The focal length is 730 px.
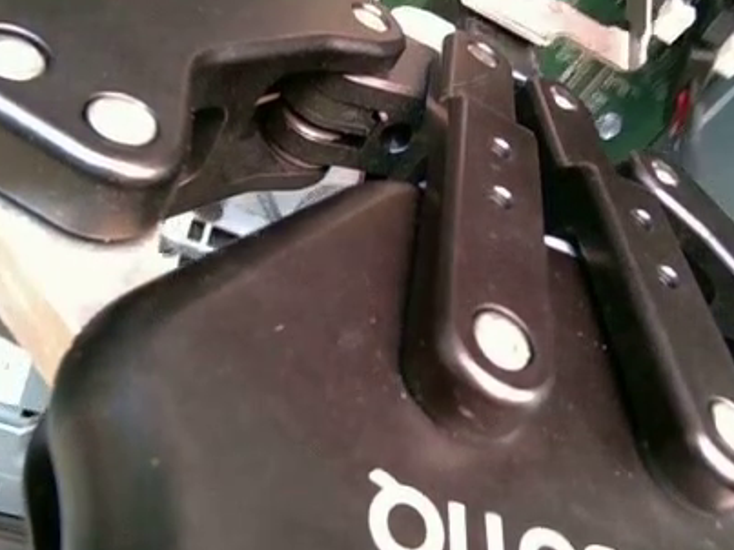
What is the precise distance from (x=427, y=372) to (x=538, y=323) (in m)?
0.01

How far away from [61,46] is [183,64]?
1.2cm

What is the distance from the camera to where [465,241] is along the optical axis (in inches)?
2.78

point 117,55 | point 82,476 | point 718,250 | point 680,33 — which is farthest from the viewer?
point 680,33

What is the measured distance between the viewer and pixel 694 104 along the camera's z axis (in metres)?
0.17

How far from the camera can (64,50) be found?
0.07m

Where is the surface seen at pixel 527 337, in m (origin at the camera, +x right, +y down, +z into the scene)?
(0.014, 0.006, 0.065)

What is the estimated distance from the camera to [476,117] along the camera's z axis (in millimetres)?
91

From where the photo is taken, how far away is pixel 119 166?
0.215 ft

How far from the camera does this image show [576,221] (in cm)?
9.2

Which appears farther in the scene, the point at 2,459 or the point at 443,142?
the point at 2,459

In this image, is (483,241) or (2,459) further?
(2,459)

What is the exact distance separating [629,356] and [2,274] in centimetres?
6.3

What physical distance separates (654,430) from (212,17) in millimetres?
68

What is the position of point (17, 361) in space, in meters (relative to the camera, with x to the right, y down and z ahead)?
(-0.093, 0.023, 0.197)

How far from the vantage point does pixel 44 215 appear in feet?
0.23

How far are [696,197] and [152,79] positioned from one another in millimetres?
79

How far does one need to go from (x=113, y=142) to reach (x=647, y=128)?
187 mm

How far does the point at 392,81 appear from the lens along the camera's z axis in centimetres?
10.4

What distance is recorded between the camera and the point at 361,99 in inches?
4.08

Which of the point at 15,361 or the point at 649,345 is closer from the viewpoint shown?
the point at 649,345

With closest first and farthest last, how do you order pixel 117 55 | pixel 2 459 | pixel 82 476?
1. pixel 82 476
2. pixel 117 55
3. pixel 2 459

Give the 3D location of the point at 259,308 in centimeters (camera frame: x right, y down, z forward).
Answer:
(-0.9, 0.3, 6.3)
